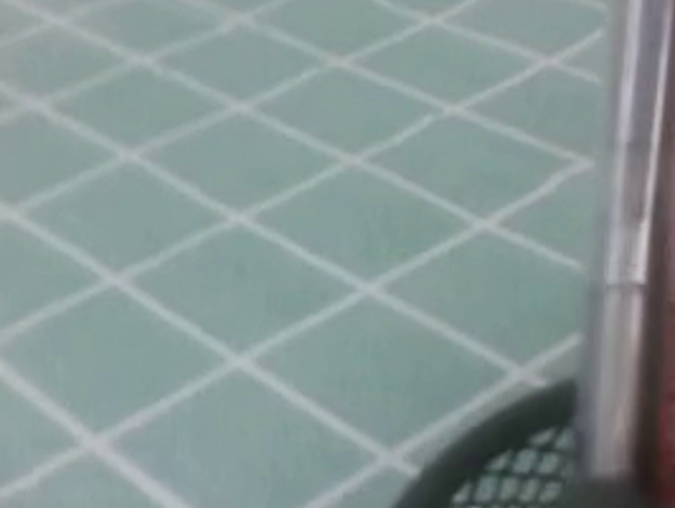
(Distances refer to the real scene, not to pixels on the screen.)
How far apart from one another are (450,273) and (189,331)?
6.2cm

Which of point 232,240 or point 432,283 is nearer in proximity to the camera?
point 432,283

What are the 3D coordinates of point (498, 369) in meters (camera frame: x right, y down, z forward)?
(0.034, 0.025, 0.326)

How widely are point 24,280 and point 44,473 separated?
0.076 m

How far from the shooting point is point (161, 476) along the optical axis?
0.308 metres

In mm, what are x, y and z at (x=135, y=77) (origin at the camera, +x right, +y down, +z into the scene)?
(-62, -54, 468)

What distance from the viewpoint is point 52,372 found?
13.43 inches

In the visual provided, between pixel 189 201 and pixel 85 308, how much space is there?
53mm

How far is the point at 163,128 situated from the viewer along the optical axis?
0.438 meters

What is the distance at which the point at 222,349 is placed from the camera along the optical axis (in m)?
0.343

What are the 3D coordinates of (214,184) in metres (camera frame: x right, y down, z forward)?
(-0.033, -0.019, 0.409)

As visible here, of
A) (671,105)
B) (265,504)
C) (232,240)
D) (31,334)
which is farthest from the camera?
(232,240)

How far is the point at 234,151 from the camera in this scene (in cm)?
42.3

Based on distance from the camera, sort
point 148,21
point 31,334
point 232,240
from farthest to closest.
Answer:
point 148,21 > point 232,240 > point 31,334

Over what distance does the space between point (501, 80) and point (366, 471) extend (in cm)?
17.6

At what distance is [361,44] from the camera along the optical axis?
47.5 cm

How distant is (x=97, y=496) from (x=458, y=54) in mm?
209

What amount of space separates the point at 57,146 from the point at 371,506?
184mm

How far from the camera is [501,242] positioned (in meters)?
0.369

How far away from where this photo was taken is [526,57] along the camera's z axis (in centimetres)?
45.6

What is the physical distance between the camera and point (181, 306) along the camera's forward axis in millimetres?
359

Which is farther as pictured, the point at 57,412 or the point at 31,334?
the point at 31,334
